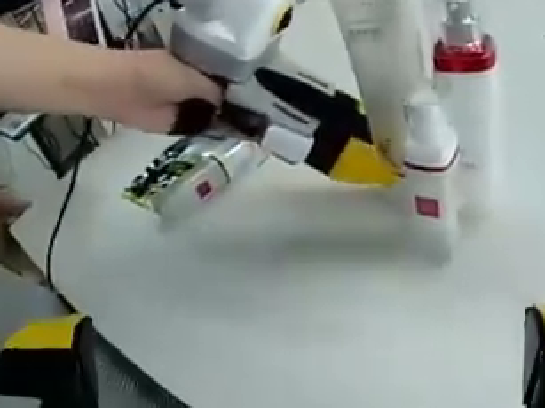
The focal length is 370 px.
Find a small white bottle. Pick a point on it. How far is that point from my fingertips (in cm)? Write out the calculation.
Where the fingertips would meet: at (339, 305), depth ≈ 12.8 cm
Small white bottle: at (432, 142), depth ≈ 19.2 cm
Forward = object depth - fingertip depth = 19.2 - 12.8 = 6.4 cm
Right of the fingertips ≈ 5.5 cm
Down from the fingertips ≈ -6.1 cm
Straight-line distance = √(forward² + right² + down²) = √(6.4² + 5.5² + (-6.1)²) = 10.4 cm
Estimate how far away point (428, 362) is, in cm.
18.1
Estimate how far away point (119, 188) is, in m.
0.465
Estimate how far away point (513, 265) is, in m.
0.214
